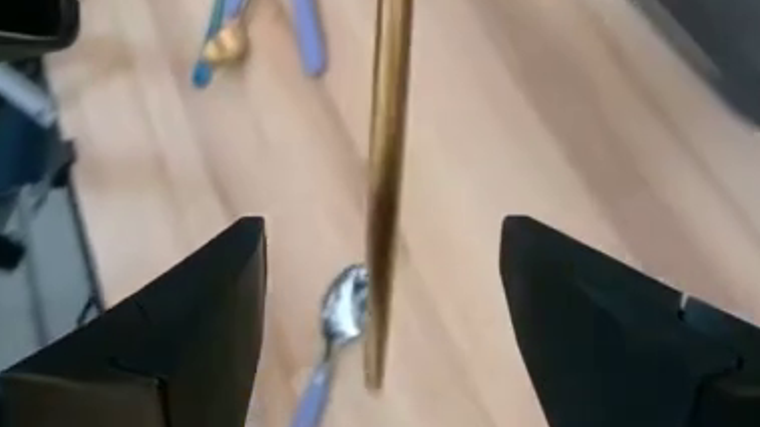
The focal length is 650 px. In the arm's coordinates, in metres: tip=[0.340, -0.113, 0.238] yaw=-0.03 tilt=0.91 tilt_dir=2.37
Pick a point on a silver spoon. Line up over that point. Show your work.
Silver spoon: at (343, 311)
Where the gripper would land: (736, 255)
Gap right in the picture ≈ -0.226 m
Gap up in the picture ≈ -0.035 m
Picture right, in the arm's axes = (cos(yaw), sin(yaw)) = (cos(-0.03), sin(-0.03)) = (1.000, -0.030)
Picture up, in the arm's axes = (-sin(yaw), cos(yaw)) = (0.030, 1.000)
Move = gap right * picture right + gap up * picture up = -0.226 * (1.000, -0.030) + (-0.035) * (0.030, 1.000) = (-0.227, -0.028) m
New position = tip + move = (0.340, -0.113) + (-0.227, -0.028) = (0.113, -0.141) m
Distance to move = sqrt((-0.227)^2 + (-0.028)^2) = 0.229 m
Lined up to begin with (within 0.02 m)? 0.229 >= 0.02, so no
